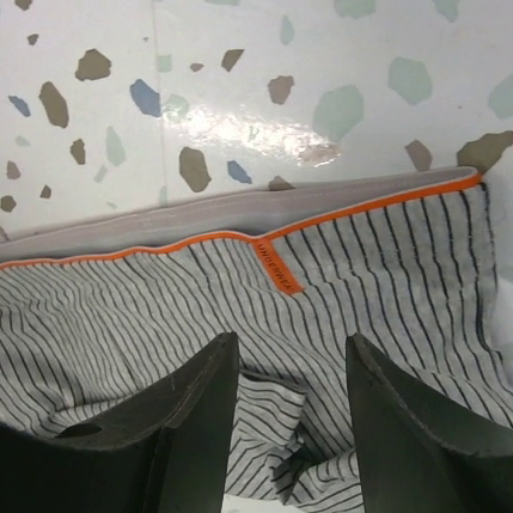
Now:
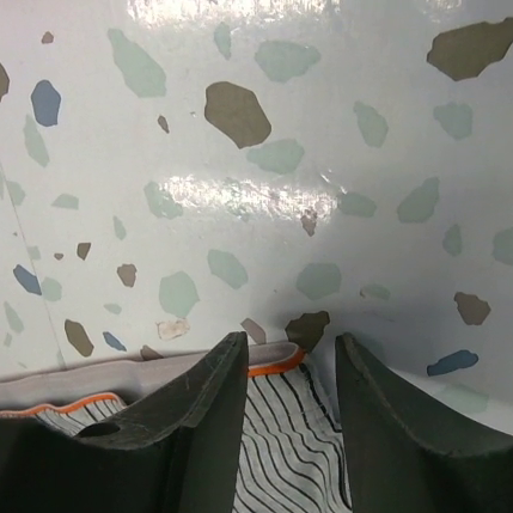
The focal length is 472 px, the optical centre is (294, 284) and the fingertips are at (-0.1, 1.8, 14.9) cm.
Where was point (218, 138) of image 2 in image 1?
out of view
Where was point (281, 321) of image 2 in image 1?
[455, 143]
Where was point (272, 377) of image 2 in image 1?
[447, 195]
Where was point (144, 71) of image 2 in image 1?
out of view
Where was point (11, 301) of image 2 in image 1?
[117, 126]
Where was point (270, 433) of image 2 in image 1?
[419, 265]
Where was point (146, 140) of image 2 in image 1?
out of view
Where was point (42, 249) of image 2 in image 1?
[176, 58]
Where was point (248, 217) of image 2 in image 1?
[455, 16]
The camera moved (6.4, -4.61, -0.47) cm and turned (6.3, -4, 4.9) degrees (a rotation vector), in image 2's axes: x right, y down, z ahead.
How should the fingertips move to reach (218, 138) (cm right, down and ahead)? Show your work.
Match in image 1: out of view, so can't triangulate
Depth ≈ 13.5 cm
Right of the camera = (x - centre x) * depth / focal length = (218 - 294) * 13.5 / 472 = -2.2 cm
Down from the camera = (y - centre y) * depth / focal length = (138 - 284) * 13.5 / 472 = -4.2 cm
Offset = (right, down, depth) - fingertips = (-2.2, -4.2, 13.5) - (-0.1, 1.8, 14.9) = (-2.1, -6.0, -1.4) cm
Would closing now pinch that exact spot? no
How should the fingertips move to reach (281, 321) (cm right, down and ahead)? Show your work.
Match in image 1: (455, 143)
Lens distortion: small
Corrected for the turn = (455, 143) rotated by (-6.3, 4, -4.9) degrees = (477, 181)
Disparity in x = 477 - 281 = 196 px
Pixels from centre = 477 - 294 = 183 px
Depth = (focal length * move right - pixels from centre * move ahead) / disparity = (472 * 6.4 - 183 * (-0.47)) / 196 = (3020.8 - (-86.01)) / 196 = 3106.81 / 196 = 15.9 cm
Right of the camera = (x - centre x) * depth / focal length = (281 - 294) * 15.9 / 472 = -0.4 cm
Down from the camera = (y - centre y) * depth / focal length = (321 - 284) * 15.9 / 472 = 1.2 cm
Offset = (right, down, depth) - fingertips = (-0.4, 1.2, 15.9) - (-0.1, 1.8, 14.9) = (-0.3, -0.6, 1.0) cm
Would closing now pinch that exact spot? maybe
